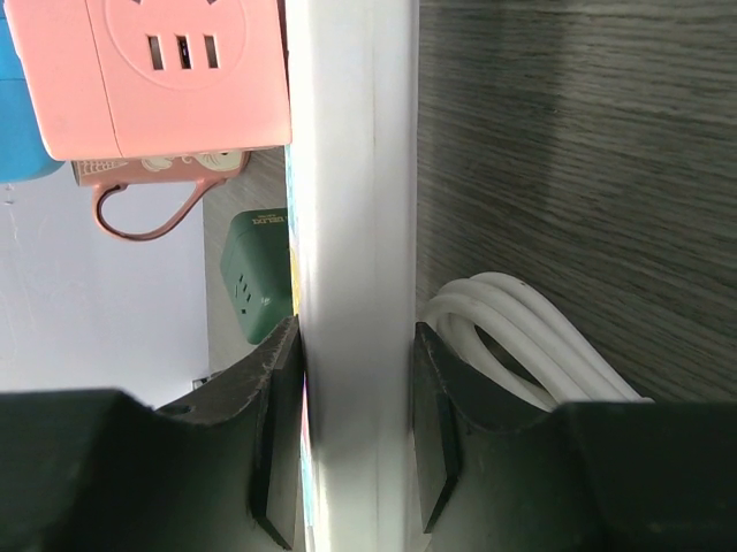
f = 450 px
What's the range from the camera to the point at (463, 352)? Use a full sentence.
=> Looking through the camera, the point at (463, 352) is about 156 millimeters away.
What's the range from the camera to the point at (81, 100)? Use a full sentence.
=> Looking through the camera, the point at (81, 100) is about 112 millimeters away.
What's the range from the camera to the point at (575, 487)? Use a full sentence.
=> Looking through the camera, the point at (575, 487) is about 37 millimeters away.
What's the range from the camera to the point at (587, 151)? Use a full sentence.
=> Looking through the camera, the point at (587, 151) is about 135 millimeters away.
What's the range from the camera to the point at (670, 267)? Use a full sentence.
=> Looking through the camera, the point at (670, 267) is about 122 millimeters away.
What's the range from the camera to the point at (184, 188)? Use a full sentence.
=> Looking through the camera, the point at (184, 188) is about 531 millimeters away.
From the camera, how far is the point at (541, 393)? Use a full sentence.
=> The depth of the point at (541, 393) is 132 millimeters.
